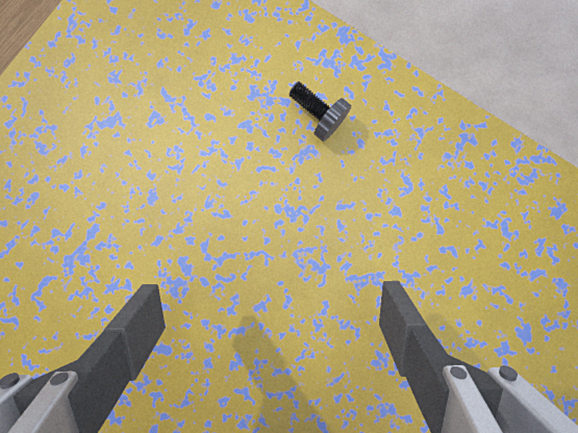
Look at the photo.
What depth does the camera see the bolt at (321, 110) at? 19.9 cm
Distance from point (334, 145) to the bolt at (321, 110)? 2.7 cm
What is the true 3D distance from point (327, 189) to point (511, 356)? 16.2 cm
